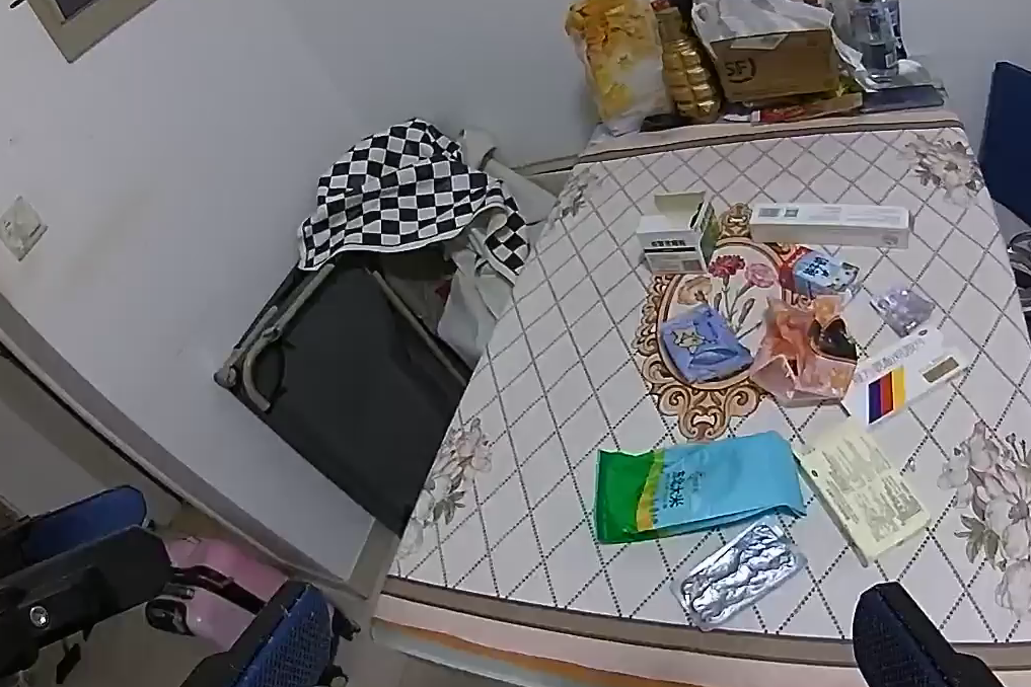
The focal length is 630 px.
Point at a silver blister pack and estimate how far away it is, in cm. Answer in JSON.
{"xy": [761, 553], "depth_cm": 53.1}
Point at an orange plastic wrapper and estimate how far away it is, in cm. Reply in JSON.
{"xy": [790, 366], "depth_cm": 63.2}
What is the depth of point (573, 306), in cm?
83.0
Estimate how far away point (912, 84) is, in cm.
88.1
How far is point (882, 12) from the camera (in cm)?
83.6
